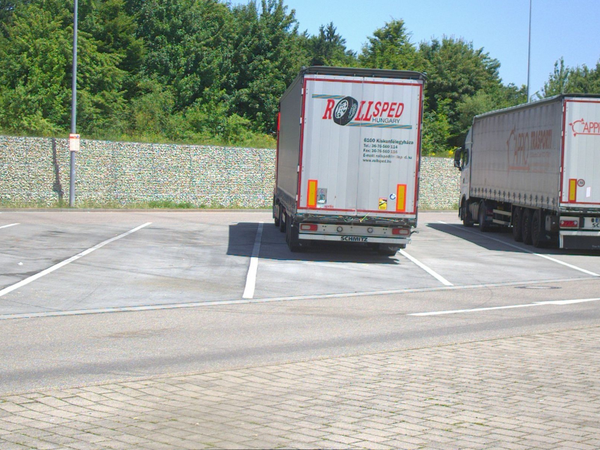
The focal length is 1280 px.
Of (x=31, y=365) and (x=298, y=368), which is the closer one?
(x=298, y=368)

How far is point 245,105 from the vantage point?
59.2 meters

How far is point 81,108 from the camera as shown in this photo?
51.7 m

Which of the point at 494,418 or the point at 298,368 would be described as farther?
the point at 298,368

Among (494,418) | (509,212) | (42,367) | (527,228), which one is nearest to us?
(494,418)

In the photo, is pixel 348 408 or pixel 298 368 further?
pixel 298 368

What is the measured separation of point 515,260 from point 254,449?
22772 mm

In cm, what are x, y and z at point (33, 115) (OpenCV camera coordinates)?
(-1050, -429, 5038)

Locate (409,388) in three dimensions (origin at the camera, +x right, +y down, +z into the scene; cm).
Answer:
(80, 118, 939)

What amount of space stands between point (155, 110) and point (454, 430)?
156 ft

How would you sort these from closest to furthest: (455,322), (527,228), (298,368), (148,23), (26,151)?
(298,368) → (455,322) → (527,228) → (26,151) → (148,23)

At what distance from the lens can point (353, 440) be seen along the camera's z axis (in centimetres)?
739

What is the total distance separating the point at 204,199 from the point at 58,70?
7817 millimetres

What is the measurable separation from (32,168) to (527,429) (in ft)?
134

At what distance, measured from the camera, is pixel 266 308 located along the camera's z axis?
1746 cm

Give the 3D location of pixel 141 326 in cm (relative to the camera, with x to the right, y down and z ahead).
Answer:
(-180, 115, 1455)

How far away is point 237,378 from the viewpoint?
30.8 feet

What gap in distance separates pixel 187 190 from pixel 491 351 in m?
41.4

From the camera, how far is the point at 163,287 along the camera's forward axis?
2011 cm

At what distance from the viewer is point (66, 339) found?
13.4 meters

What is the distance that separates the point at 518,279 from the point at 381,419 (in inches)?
647

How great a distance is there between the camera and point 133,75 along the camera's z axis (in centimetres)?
5304

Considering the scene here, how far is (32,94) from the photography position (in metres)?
49.8
